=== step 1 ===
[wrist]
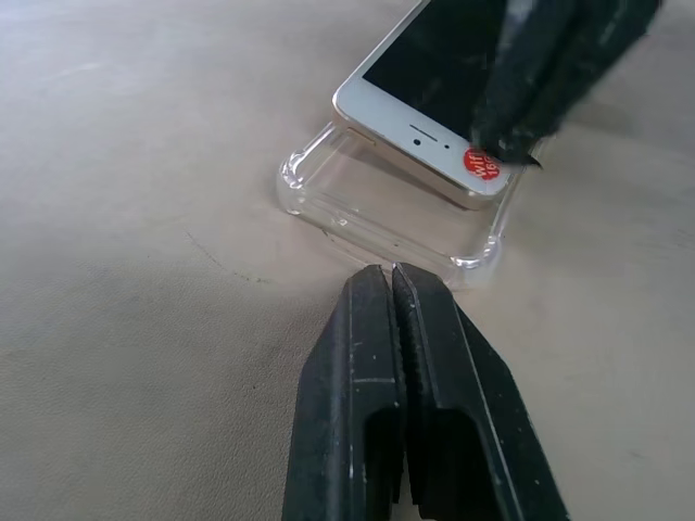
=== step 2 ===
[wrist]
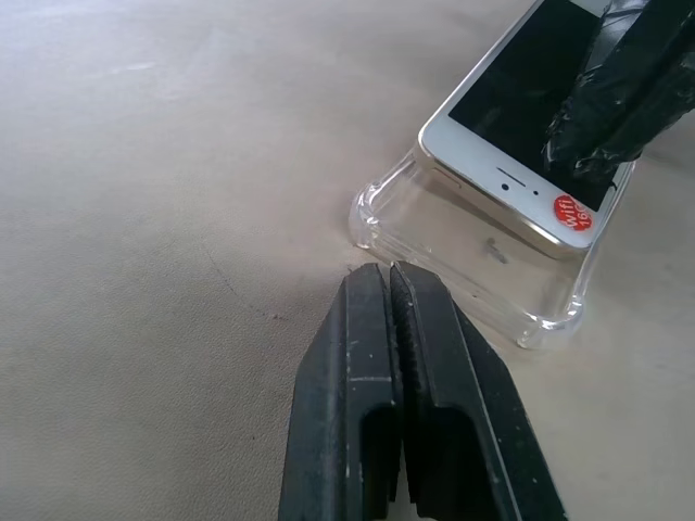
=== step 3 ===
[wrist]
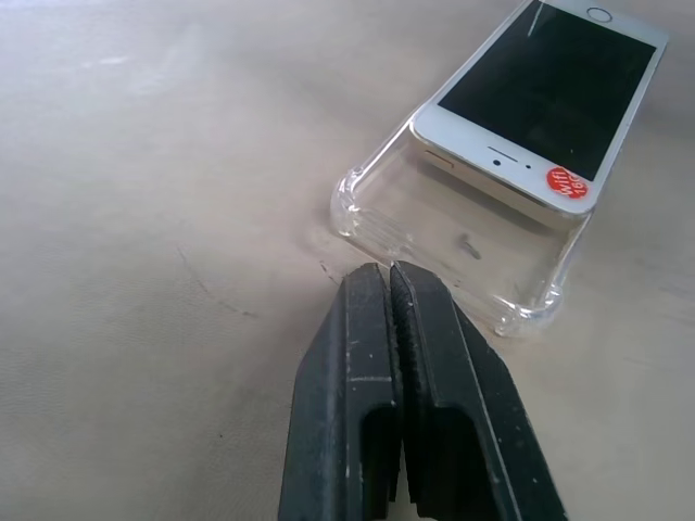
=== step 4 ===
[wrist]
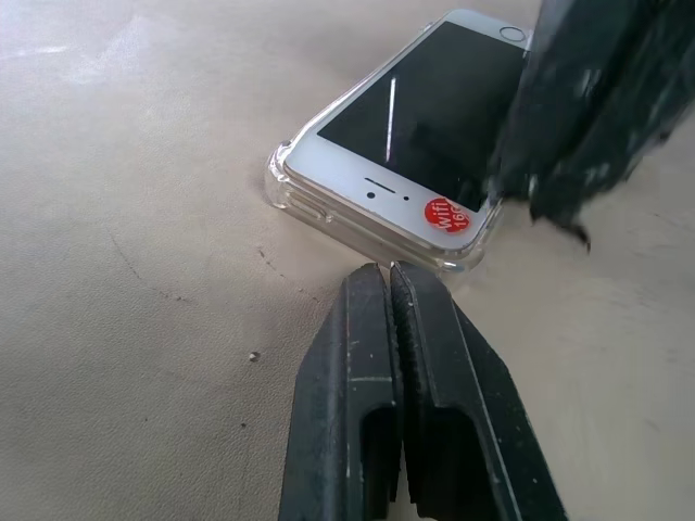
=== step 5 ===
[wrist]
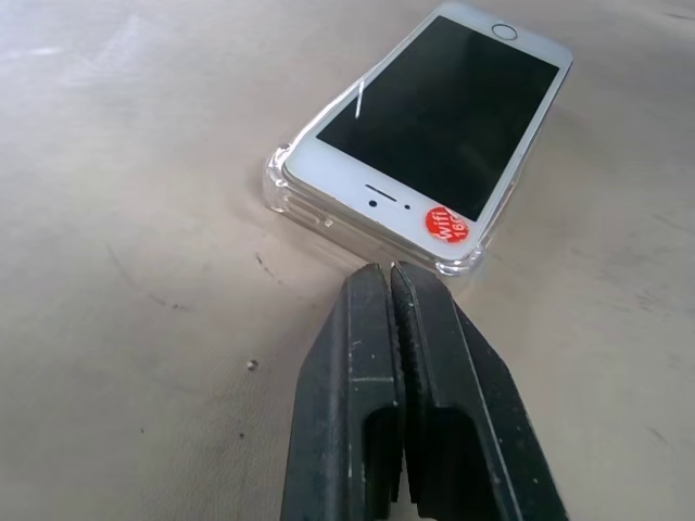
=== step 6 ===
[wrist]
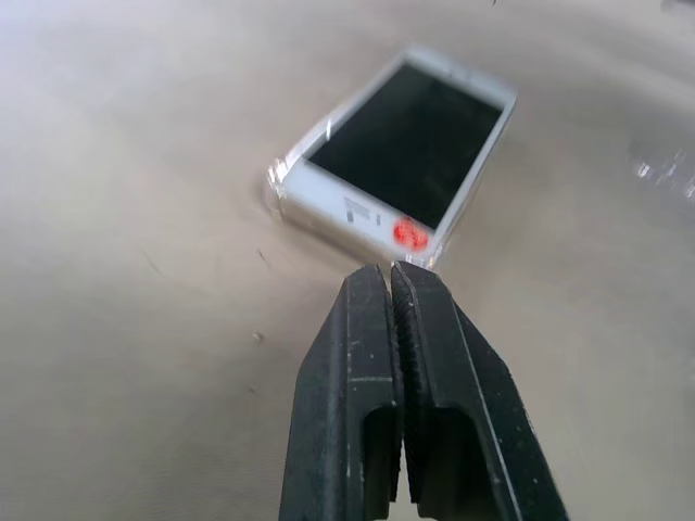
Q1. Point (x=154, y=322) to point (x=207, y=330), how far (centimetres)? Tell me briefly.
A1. Roughly 1.2 cm in a straight line.

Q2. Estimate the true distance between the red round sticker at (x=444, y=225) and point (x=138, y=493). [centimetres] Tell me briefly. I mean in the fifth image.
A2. ~8.5 cm

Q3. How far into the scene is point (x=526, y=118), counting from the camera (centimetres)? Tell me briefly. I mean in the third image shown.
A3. Roughly 12.4 cm from the viewpoint.

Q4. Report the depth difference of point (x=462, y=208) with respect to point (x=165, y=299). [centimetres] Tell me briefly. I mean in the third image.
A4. Around 2.7 cm deeper.

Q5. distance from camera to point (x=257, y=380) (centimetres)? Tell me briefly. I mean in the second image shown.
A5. Around 8.8 cm.

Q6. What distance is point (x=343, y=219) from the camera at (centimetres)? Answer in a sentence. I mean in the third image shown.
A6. It's 11.5 cm away.

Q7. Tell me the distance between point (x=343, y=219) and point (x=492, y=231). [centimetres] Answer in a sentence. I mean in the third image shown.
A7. That's roughly 4.3 cm.

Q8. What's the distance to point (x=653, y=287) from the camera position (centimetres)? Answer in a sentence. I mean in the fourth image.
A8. It's about 11.7 cm away.

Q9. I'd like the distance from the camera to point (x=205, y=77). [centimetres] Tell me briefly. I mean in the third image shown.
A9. Roughly 13.6 cm from the viewpoint.

